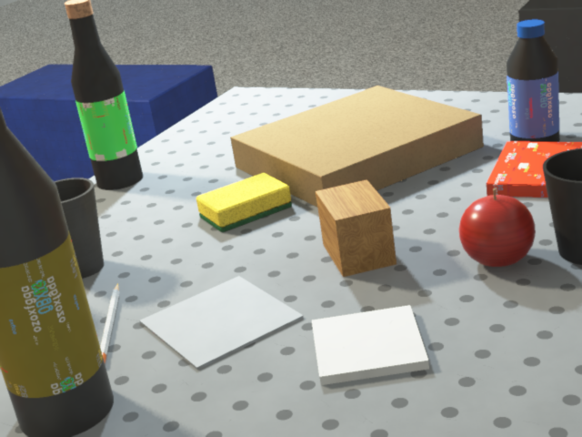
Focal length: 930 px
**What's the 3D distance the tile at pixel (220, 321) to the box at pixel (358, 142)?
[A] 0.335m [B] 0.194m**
A

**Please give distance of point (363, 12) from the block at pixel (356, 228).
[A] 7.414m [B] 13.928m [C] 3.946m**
C

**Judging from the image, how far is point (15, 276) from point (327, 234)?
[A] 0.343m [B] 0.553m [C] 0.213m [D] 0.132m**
A

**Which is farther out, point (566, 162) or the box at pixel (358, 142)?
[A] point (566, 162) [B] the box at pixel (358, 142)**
B

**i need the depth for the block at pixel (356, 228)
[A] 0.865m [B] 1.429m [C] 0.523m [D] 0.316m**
A

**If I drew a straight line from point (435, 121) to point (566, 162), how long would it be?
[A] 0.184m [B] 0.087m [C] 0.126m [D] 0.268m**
D

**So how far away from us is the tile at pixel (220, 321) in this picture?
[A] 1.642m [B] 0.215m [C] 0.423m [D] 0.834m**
D

